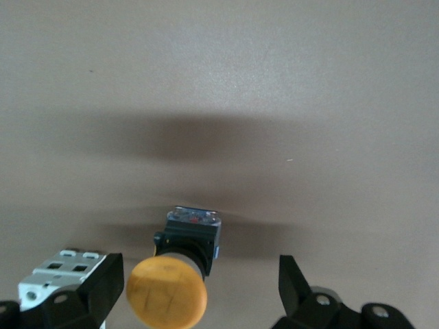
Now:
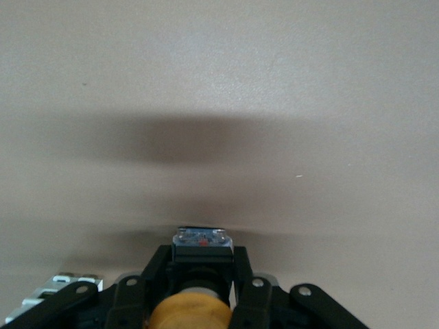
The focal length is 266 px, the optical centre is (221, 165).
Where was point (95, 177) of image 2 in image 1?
[99, 158]
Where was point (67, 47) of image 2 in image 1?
[75, 36]
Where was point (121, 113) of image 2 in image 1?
[124, 98]
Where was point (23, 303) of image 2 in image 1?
[34, 272]
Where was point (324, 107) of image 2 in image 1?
[314, 95]
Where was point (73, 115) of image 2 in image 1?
[79, 100]
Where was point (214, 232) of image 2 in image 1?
[207, 213]
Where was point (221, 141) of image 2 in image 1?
[217, 126]
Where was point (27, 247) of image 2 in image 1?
[35, 224]
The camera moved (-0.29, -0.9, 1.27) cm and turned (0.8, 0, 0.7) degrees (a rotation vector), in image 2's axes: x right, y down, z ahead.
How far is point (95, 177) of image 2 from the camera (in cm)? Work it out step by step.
In image 1: (99, 158)
Lens distortion: small
Corrected for the turn = (99, 158) rotated by (-0.8, 0, -0.7) degrees = (99, 163)
Shift in y = 163 - 177 = -14 px
Pixels from centre = 163 - 165 = -2 px
Depth = (focal length * move down - pixels from centre * move ahead) / shift = (266 * (-0.9) - (-2) * 1.27) / (-14) = (-239.4 - (-2.54)) / (-14) = -236.86 / (-14) = 16.9 cm
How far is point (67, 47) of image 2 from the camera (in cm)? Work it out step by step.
In image 1: (75, 36)
Lens distortion: small
Corrected for the turn = (75, 36) rotated by (-0.8, 0, -0.7) degrees = (74, 42)
Shift in x = 74 - 67 = 7 px, too small to triangulate
Estimated depth ≈ 15.9 cm
